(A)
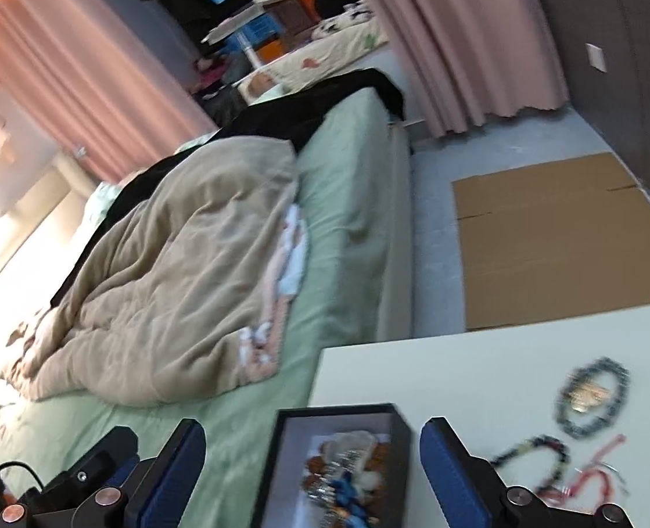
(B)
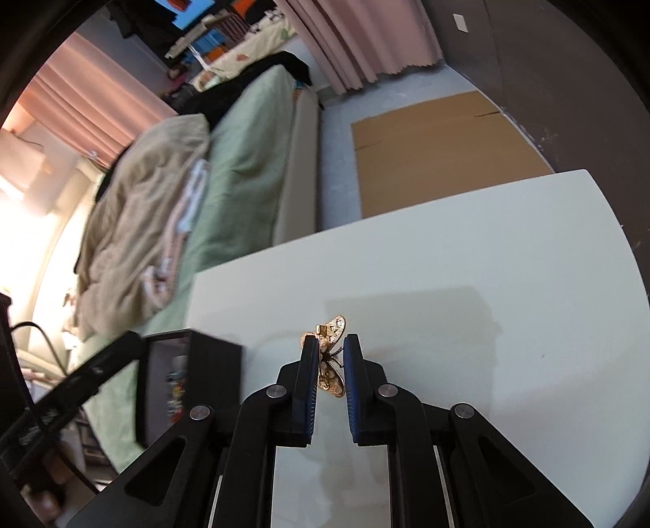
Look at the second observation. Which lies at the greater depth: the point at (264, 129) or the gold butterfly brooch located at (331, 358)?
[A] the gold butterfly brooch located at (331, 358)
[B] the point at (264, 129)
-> [B]
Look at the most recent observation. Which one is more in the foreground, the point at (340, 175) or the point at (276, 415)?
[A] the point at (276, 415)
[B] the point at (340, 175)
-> [A]
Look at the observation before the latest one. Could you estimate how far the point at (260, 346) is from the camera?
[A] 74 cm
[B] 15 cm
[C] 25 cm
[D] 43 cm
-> [D]
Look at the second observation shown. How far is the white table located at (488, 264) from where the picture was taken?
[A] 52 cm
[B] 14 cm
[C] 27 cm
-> [B]
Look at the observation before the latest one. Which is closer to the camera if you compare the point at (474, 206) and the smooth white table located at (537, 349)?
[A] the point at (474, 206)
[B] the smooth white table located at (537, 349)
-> [B]
